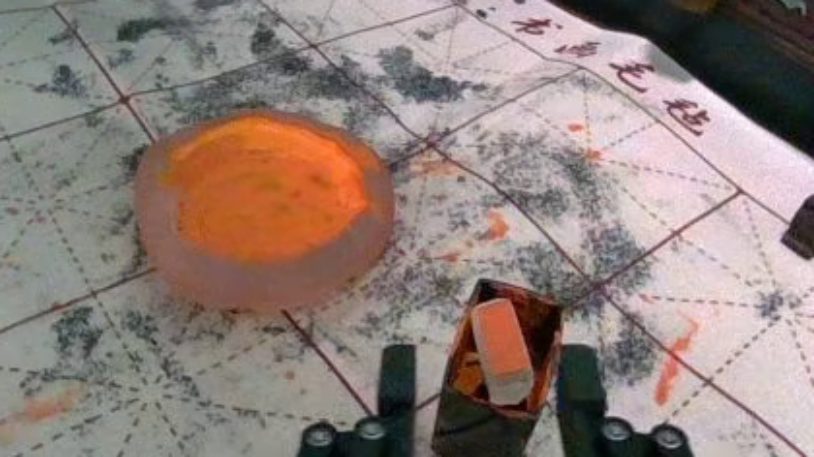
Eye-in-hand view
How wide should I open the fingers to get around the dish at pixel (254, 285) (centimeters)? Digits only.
9
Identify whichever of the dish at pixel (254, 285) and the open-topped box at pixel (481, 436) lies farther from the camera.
dish
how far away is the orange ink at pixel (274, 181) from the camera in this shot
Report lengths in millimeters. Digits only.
292
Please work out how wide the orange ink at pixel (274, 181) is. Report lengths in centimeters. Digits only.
7
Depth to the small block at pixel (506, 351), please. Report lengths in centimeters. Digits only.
19
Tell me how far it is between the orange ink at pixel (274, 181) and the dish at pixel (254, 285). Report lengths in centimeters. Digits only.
5
